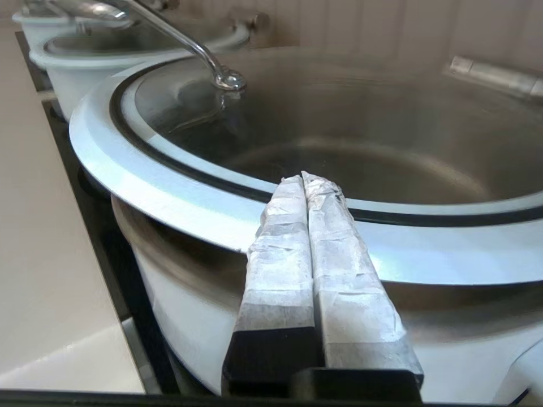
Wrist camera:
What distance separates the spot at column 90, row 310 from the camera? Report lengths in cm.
26.7 cm.

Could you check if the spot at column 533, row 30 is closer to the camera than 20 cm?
Nope.

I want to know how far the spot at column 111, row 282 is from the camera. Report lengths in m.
0.289 m.

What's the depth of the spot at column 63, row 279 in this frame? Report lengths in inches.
11.5 in.

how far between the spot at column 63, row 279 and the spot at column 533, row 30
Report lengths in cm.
47.2 cm.

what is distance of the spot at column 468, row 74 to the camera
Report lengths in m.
0.382 m.

